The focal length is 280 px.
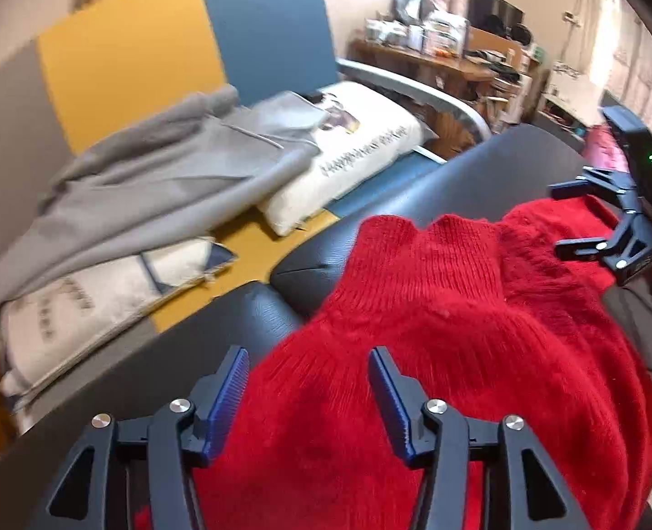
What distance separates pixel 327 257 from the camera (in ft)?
0.811

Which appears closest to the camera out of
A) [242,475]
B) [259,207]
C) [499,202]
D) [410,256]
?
[242,475]

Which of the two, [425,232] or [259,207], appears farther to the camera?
[259,207]

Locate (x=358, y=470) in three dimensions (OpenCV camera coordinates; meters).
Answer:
(0.020, 0.113, 0.124)

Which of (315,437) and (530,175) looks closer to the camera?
(315,437)

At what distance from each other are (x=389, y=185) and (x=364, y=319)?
485mm

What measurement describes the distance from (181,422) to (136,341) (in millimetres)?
390

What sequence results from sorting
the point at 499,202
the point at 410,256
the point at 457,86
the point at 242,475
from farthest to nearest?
the point at 457,86, the point at 499,202, the point at 410,256, the point at 242,475

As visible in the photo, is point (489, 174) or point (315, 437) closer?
point (315, 437)

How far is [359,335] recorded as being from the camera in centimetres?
18.0

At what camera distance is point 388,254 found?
218 mm

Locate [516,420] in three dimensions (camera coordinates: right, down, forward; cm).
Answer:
(6.2, 4.8, 6.3)

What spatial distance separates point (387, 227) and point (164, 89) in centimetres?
58.0

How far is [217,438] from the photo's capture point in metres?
0.070

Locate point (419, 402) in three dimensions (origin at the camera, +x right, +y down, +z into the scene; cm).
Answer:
(3.1, 4.5, 8.0)

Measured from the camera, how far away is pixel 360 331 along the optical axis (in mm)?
182

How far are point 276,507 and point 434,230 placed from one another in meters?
0.232

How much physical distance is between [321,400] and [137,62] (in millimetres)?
685

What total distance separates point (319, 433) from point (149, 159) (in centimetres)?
51.3

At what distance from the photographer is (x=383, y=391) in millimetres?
93

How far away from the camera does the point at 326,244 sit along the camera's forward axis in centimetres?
25.6

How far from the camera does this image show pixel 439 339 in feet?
0.514

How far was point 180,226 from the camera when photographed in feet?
1.285
